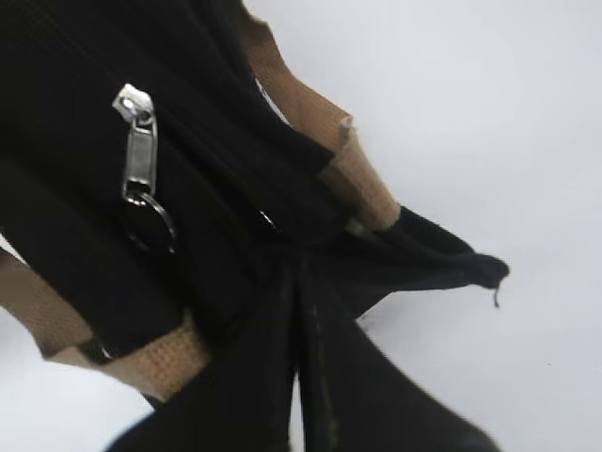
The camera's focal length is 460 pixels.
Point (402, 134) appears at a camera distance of 33.2 cm.
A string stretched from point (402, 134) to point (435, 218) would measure 6.5 cm.
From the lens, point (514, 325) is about 32.4 cm away.
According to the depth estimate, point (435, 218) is 32.8 cm from the camera.
